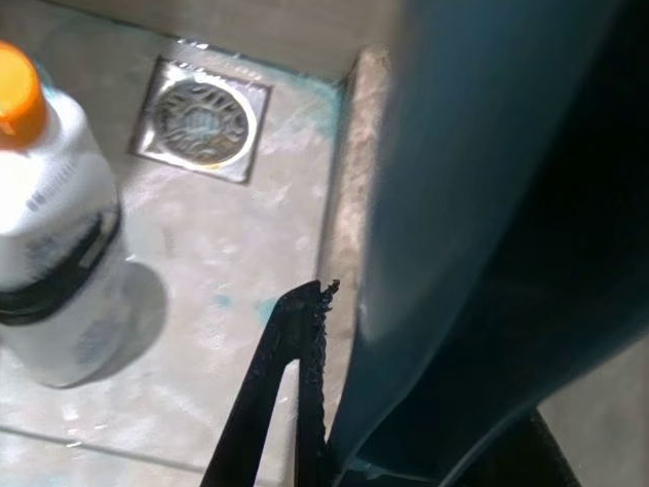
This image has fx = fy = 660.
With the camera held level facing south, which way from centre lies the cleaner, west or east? east
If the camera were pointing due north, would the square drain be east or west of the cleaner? east
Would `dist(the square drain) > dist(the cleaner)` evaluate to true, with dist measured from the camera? yes
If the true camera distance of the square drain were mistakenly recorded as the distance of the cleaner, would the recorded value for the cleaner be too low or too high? too high
